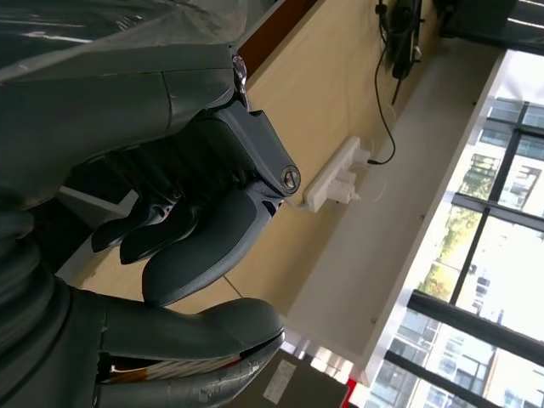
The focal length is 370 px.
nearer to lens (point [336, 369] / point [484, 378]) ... Point [336, 369]
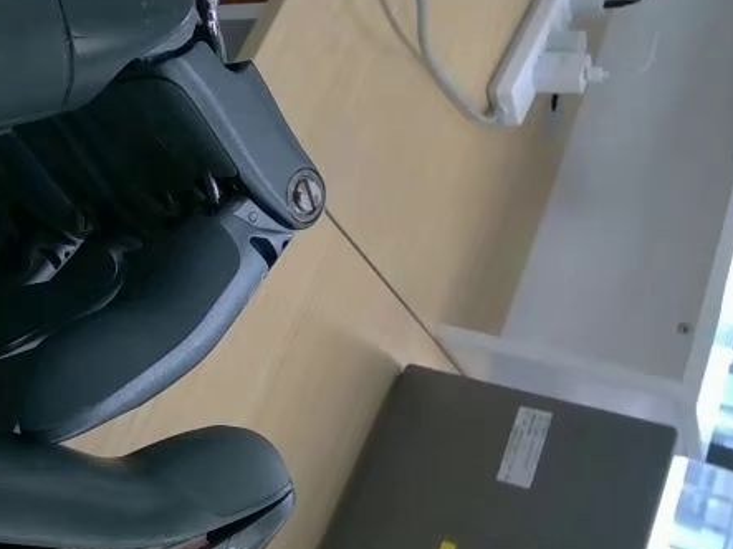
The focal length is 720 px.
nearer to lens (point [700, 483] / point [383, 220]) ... Point [383, 220]
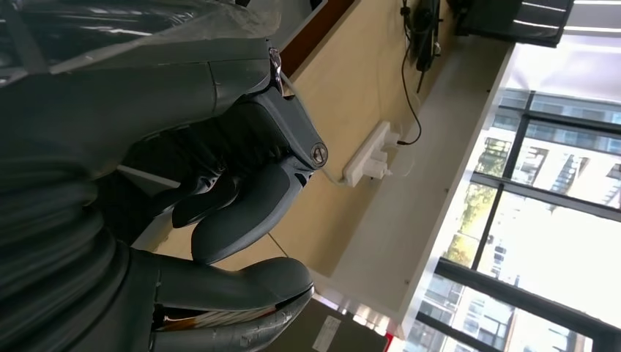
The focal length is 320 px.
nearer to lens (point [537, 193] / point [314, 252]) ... Point [314, 252]
